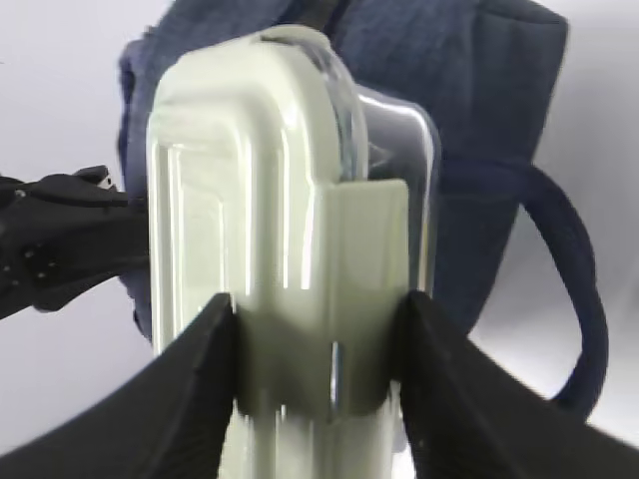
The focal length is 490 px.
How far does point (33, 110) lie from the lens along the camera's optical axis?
634mm

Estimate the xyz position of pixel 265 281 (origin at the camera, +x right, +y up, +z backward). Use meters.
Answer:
(-0.012, -0.013, -0.102)

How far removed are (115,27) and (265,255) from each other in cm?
63.9

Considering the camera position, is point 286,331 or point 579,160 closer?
point 286,331

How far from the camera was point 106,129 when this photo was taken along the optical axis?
2.182ft

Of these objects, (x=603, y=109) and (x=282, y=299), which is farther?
(x=603, y=109)

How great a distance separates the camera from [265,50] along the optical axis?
103 mm

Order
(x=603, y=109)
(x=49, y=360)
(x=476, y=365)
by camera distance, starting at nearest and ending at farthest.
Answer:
(x=476, y=365) < (x=603, y=109) < (x=49, y=360)

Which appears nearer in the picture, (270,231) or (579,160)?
(270,231)

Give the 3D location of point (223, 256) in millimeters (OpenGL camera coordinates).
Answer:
(-24, -9, -120)

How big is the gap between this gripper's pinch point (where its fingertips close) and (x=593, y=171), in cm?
26.0

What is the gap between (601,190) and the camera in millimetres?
302

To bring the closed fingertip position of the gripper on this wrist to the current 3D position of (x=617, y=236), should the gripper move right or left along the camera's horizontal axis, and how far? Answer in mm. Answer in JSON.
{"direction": "right", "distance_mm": 173}

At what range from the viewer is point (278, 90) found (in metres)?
0.10

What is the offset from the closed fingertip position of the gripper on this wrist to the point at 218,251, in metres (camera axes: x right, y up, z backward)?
(-0.025, 0.018, -0.001)

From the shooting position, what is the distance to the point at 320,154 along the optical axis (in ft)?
0.30

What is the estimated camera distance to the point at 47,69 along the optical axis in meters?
0.62

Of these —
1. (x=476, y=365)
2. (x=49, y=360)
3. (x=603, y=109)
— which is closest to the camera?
(x=476, y=365)

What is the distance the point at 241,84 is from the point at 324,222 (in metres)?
0.04

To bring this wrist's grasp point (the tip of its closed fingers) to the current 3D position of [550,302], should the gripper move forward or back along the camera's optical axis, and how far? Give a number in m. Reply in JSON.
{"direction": "forward", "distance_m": 0.202}

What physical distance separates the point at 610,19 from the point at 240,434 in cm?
33.0

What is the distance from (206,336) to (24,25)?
668mm

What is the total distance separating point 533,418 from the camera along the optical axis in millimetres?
69

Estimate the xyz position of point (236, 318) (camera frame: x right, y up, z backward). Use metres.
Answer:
(-0.019, -0.021, -0.107)

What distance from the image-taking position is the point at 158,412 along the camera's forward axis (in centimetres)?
7.1

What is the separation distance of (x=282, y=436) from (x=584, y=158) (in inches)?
11.28

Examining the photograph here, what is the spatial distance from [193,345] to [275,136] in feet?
0.14
